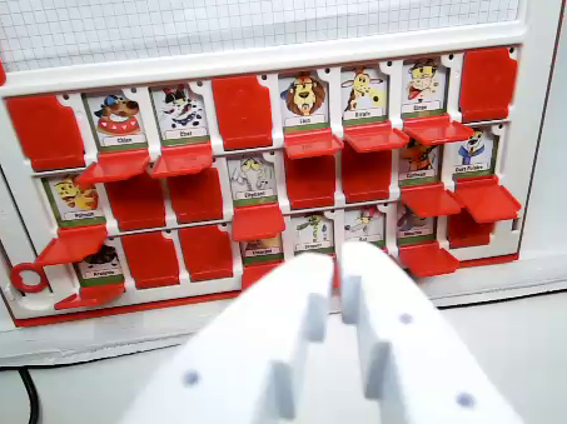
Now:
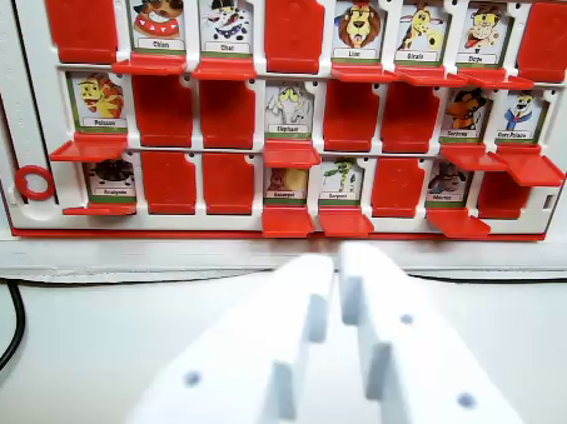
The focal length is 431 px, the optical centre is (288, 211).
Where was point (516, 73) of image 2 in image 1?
[460, 116]
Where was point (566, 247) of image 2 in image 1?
[540, 262]
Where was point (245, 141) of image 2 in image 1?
[216, 213]
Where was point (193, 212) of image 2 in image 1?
[178, 281]
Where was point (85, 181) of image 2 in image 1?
[75, 269]
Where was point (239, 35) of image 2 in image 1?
[195, 121]
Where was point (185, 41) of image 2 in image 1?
[146, 135]
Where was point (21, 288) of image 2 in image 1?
[31, 372]
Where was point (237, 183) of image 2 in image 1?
[214, 250]
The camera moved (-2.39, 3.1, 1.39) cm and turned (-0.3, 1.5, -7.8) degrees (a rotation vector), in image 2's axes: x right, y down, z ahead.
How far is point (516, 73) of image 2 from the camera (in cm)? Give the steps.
In image 1: (460, 116)
Lens distortion: small
Without the rotation = (460, 116) rotated by (0.3, -1.5, 7.8) degrees = (459, 138)
Disparity in y = 138 - 73 = 65 px
Pixels from centre = 138 - 211 = -73 px
Depth = (focal length · move down - pixels from centre · move ahead) / disparity = (431 · 3.1 - (-73) · 1.39) / 65 = (1336.1 - (-101.47)) / 65 = 1437.57 / 65 = 22.1 cm
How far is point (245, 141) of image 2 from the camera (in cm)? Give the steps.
In image 1: (216, 213)
Lens distortion: small
Without the rotation = (216, 213) rotated by (0.3, -1.5, 7.8) degrees = (205, 200)
Disparity in y = 200 - 141 = 59 px
Pixels from centre = 200 - 211 = -11 px
Depth = (focal length · move down - pixels from centre · move ahead) / disparity = (431 · 3.1 - (-11) · 1.39) / 59 = (1336.1 - (-15.29)) / 59 = 1351.39 / 59 = 22.9 cm
